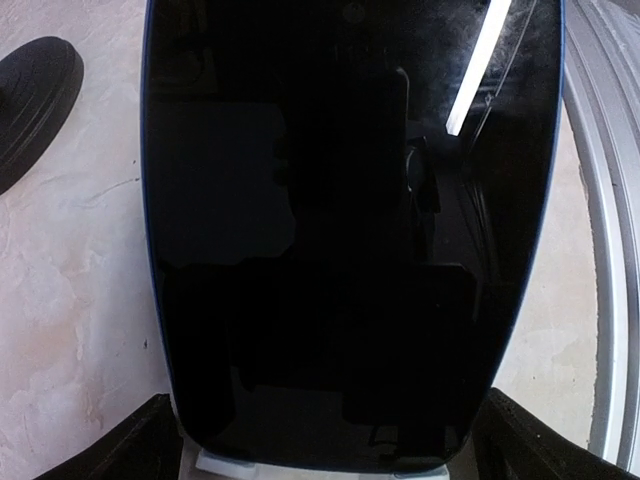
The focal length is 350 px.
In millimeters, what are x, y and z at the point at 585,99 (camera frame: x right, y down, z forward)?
(136, -73, 136)

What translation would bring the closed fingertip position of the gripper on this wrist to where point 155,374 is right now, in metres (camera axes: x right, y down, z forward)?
(-0.055, -0.007, 0.007)

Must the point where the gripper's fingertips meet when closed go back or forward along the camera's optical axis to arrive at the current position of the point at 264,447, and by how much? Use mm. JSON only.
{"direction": "back", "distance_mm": 19}

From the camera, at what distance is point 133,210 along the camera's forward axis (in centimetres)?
12.0

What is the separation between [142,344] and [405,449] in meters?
0.09

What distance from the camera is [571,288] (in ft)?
0.35

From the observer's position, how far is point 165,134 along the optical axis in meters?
0.05

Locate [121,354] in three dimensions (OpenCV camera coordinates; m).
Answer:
(-0.068, 0.039, 0.103)

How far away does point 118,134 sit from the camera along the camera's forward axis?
0.436 feet

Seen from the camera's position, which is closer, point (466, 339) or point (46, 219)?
point (466, 339)

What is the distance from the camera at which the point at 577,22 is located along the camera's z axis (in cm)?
16.0

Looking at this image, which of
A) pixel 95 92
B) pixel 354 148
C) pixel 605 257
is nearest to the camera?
pixel 354 148

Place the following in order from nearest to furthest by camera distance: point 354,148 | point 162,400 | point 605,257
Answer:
point 354,148 < point 162,400 < point 605,257

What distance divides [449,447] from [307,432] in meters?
0.04

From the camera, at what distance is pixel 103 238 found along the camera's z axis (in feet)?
0.38

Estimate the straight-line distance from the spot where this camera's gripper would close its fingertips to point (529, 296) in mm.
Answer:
79

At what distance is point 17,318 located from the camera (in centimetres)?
10.6

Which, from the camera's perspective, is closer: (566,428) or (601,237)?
(566,428)

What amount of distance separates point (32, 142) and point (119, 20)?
100 mm

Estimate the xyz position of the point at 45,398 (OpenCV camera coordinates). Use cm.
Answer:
(-10.5, 6.0, 9.6)

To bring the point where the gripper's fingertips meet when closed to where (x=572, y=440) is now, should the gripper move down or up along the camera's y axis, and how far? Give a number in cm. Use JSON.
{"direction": "down", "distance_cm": 2.0}

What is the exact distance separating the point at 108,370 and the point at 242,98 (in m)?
0.10

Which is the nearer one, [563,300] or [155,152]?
[155,152]

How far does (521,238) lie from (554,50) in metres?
0.03

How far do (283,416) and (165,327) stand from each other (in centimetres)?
3.2

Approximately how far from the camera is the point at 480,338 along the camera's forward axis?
0.06m

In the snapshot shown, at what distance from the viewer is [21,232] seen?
0.12 metres
